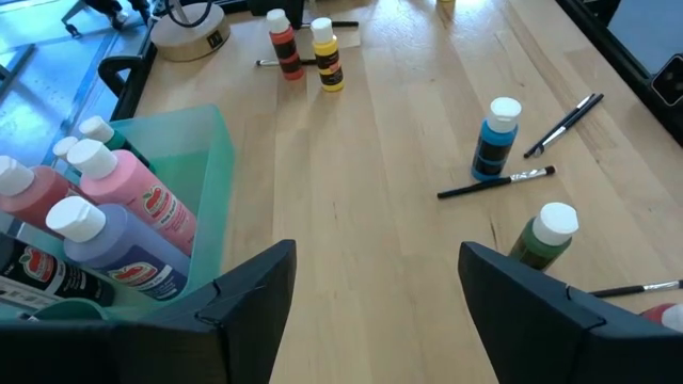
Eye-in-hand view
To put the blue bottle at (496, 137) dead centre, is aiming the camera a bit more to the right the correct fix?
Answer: yes
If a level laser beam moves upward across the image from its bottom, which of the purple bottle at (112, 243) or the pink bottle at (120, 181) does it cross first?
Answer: the purple bottle
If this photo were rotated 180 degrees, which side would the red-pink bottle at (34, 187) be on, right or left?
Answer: right
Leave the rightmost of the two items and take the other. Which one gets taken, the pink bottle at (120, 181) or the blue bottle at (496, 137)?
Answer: the pink bottle
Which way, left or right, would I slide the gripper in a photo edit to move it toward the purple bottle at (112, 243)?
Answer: left
